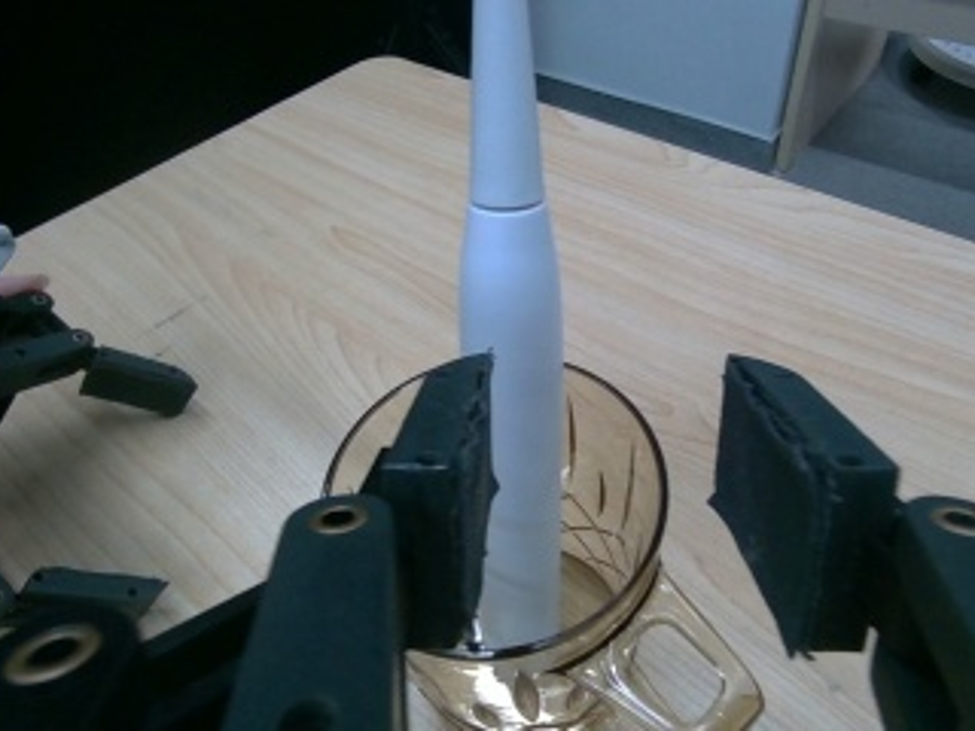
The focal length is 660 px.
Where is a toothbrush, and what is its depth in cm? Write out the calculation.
Position in the image: (513, 321)
Edges: (461, 324), (562, 324)
Size in pixels = 562 - 461 = 101 px
Actual size ≈ 2.2 cm
Distance from the camera = focal length * actual size / size in pixels = 660 * 2.2 / 101 = 14.4 cm
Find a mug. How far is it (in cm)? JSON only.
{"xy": [623, 607], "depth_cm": 13.2}
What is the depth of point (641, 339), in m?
0.312
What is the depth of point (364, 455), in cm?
16.0
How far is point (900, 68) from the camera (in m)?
1.682
